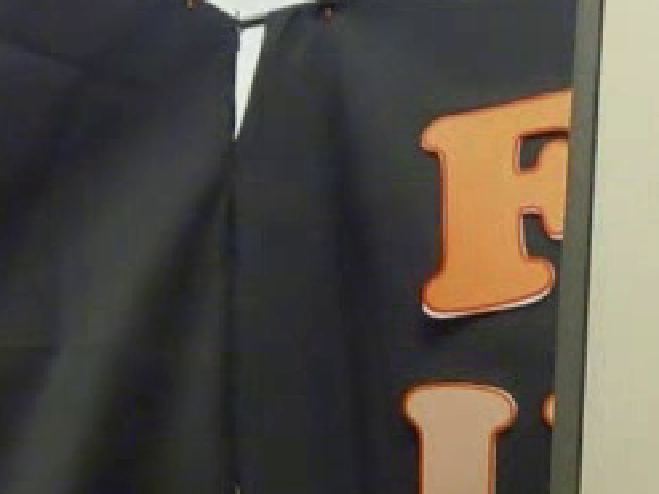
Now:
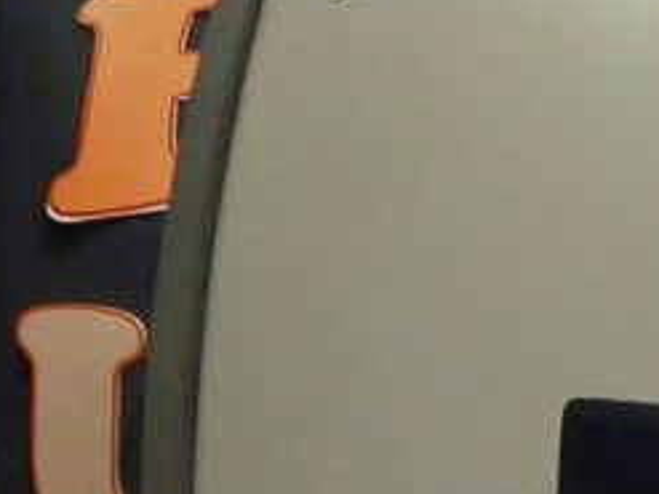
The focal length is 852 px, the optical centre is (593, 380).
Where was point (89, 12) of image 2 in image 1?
[430, 138]
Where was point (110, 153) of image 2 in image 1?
[471, 260]
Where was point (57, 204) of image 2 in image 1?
[430, 303]
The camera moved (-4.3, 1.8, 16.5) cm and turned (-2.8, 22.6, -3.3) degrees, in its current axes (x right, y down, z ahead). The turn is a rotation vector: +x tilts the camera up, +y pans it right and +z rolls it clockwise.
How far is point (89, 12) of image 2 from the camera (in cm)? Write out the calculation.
Same point in image 1: (430, 138)
Lens distortion: too large to triangulate
Depth by eye ≈ 72.6 cm
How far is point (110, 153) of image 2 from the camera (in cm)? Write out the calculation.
Same point in image 1: (471, 260)
Lens distortion: too large to triangulate
Depth by eye ≈ 73.4 cm
